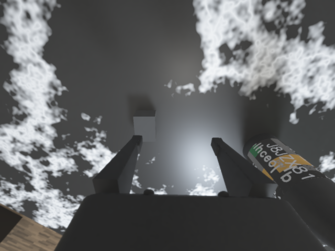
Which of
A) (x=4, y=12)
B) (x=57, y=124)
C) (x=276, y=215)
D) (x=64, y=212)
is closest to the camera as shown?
(x=276, y=215)

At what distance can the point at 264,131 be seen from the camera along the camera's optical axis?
0.22 meters

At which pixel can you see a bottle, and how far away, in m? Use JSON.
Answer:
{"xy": [296, 183], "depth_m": 0.146}

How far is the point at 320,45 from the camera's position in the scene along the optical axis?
0.17 meters

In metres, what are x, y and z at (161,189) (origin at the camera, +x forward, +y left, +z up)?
(0.267, 0.011, -0.113)

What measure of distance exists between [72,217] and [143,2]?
0.37m

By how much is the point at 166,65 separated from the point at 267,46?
0.376 ft

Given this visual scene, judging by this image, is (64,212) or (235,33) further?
(64,212)

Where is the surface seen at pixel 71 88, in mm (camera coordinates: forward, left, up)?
(189, 118, 46)

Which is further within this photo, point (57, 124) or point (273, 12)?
point (57, 124)

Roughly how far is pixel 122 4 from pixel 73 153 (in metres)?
0.20

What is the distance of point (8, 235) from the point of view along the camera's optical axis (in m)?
1.86

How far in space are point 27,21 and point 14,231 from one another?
8.942 ft

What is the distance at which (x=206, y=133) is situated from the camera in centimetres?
21.9

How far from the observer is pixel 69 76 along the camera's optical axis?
0.600 ft

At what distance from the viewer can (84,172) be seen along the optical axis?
24.8 centimetres

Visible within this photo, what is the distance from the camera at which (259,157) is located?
0.639ft

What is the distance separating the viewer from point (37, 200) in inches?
10.79
